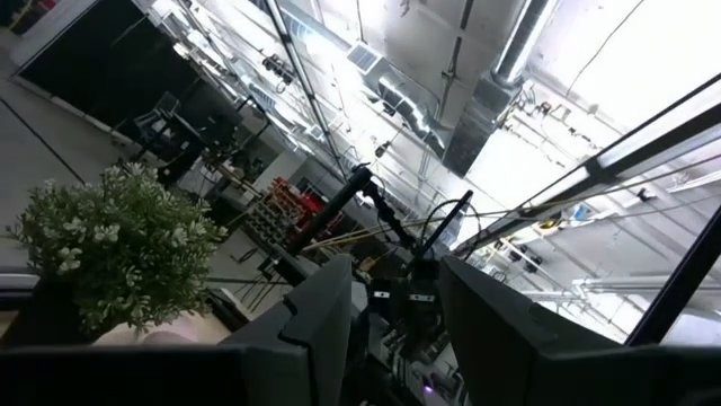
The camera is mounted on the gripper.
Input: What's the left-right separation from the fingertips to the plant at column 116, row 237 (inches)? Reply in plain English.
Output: Around 9.0 inches left.
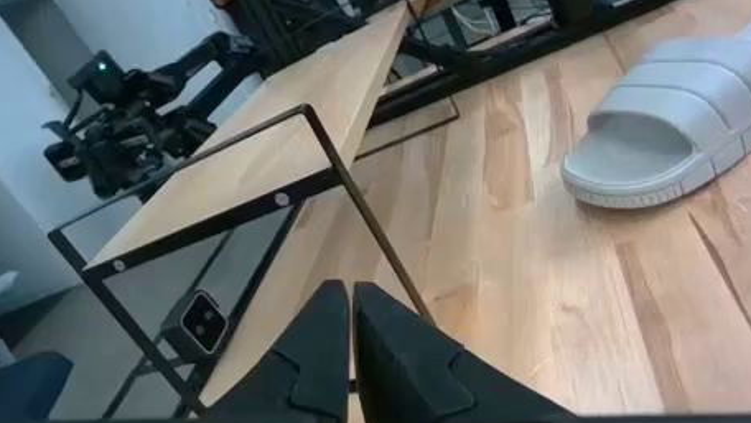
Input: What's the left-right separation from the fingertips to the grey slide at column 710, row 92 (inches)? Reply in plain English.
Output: Around 9.3 inches right.
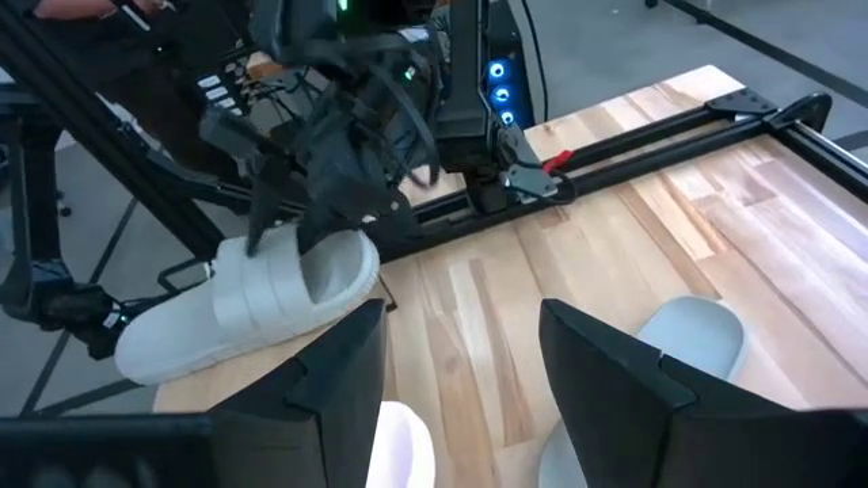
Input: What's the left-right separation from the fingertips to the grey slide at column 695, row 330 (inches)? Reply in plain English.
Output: Around 9.2 inches right.
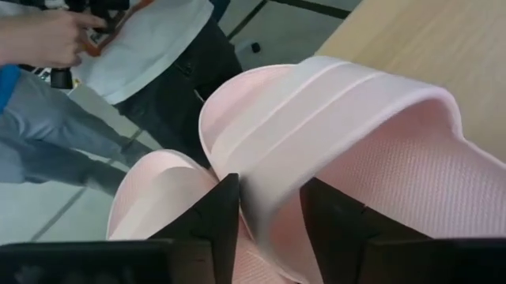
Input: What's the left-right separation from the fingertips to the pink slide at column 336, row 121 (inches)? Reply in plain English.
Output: Around 0.8 inches right.
